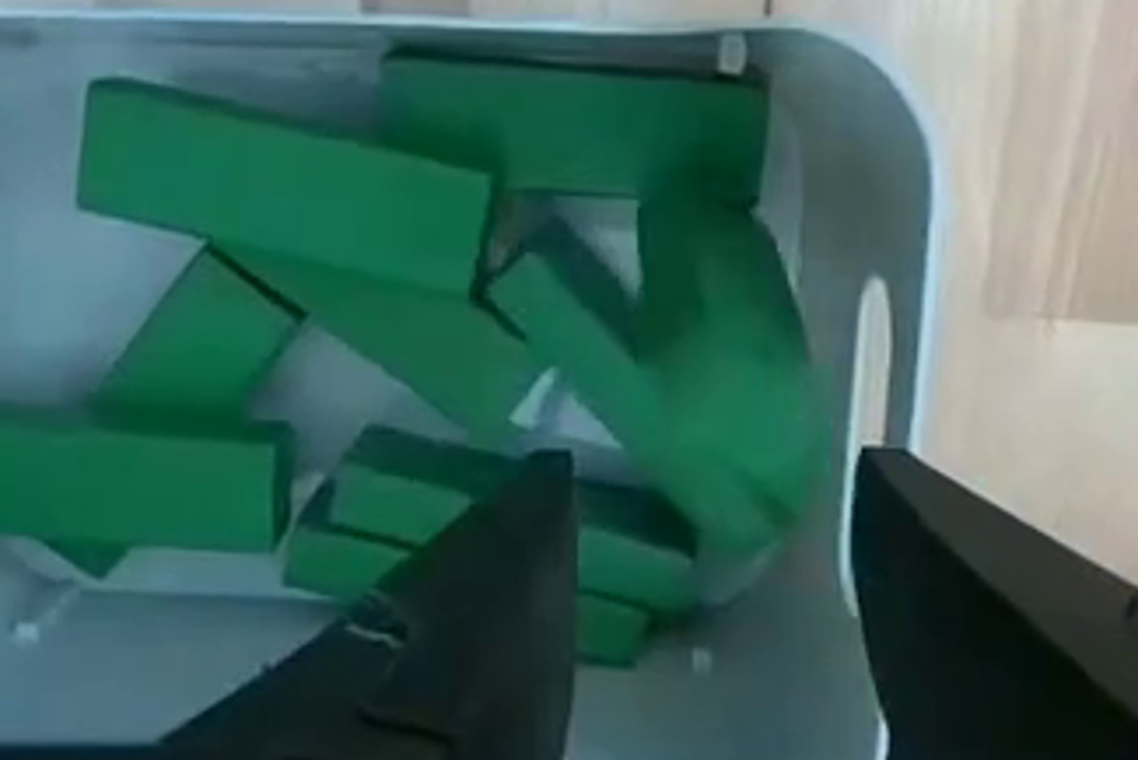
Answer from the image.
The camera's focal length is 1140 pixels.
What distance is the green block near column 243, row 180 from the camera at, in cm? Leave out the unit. 21
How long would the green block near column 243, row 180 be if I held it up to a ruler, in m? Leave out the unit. 0.08
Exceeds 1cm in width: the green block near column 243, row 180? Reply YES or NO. YES
